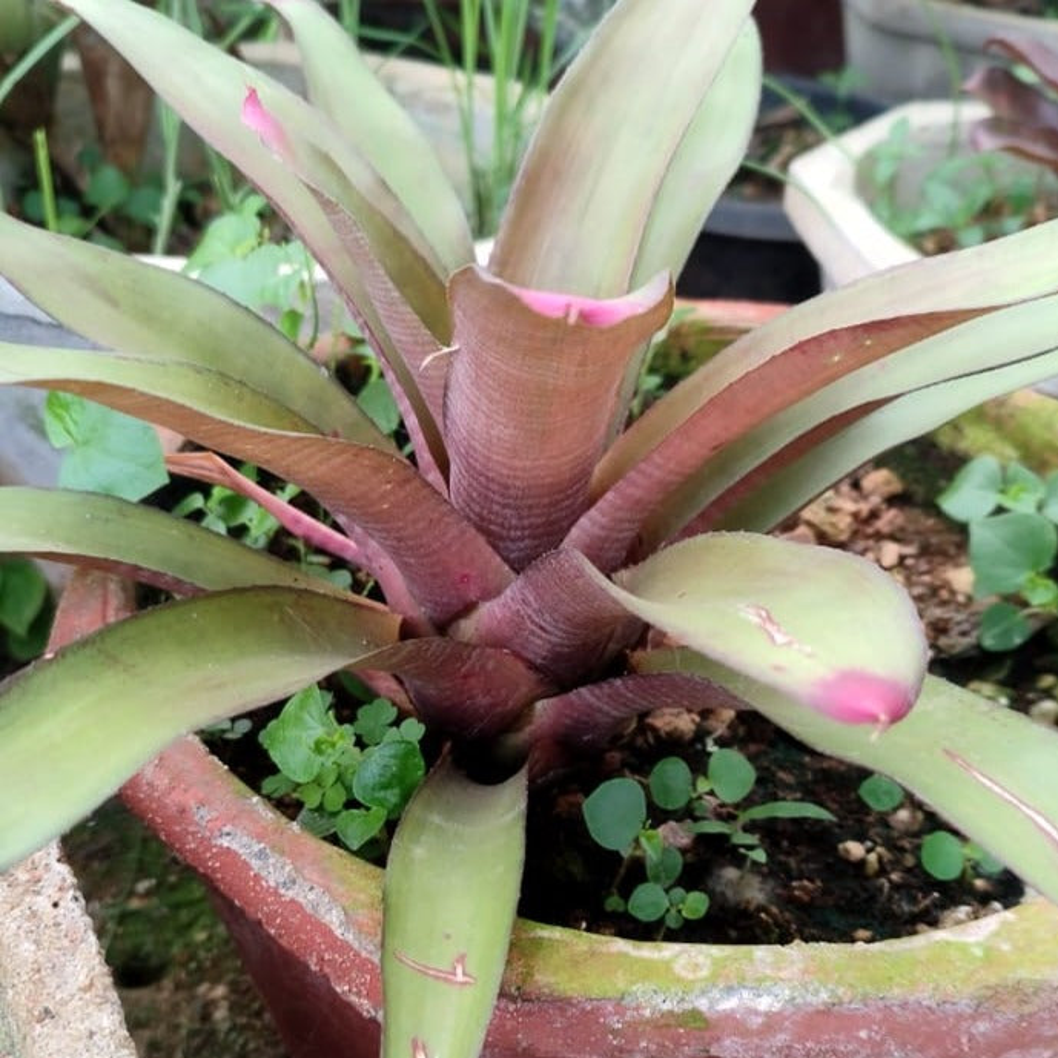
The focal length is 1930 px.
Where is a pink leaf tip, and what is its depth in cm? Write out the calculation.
Pixel: (593, 304)
Endpoints: (522, 303), (664, 295)
Size in pixels = √((664 − 522)² + (303 − 295)²) = 142 px
Physical size ≈ 5.0 cm
Distance from the camera = focal length × physical size / size in pixels = 1930 × 5.0 / 142 = 68.0 cm
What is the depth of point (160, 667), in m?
0.785
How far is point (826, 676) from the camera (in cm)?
67.1
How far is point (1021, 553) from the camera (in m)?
1.013
